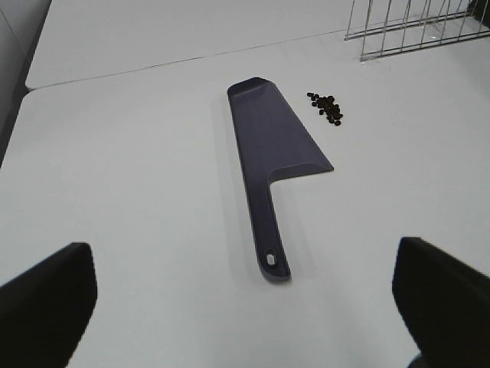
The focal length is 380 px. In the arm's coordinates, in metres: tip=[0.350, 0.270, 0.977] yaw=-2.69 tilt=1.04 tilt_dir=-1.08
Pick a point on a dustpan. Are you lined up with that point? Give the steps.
Dustpan: at (272, 146)
Going straight down, the gripper lands: below the picture
Error right in the picture ≈ 0.028 m
Error up in the picture ≈ 0.302 m
Picture right, in the arm's axes = (cos(yaw), sin(yaw)) = (cos(-2.69), sin(-2.69)) = (-0.900, -0.436)
Picture up, in the arm's axes = (-sin(yaw), cos(yaw)) = (0.436, -0.900)
Move = error right × picture right + error up × picture up = 0.028 × (-0.900, -0.436) + 0.302 × (0.436, -0.900) = (0.106, -0.284) m
New position = tip + move = (0.350, 0.270) + (0.106, -0.284) = (0.456, -0.014) m
Distance to move = √(0.106² + (-0.284)²) = 0.303 m
Lined up (within 0.02 m)? 0.303 ≥ 0.02, so no
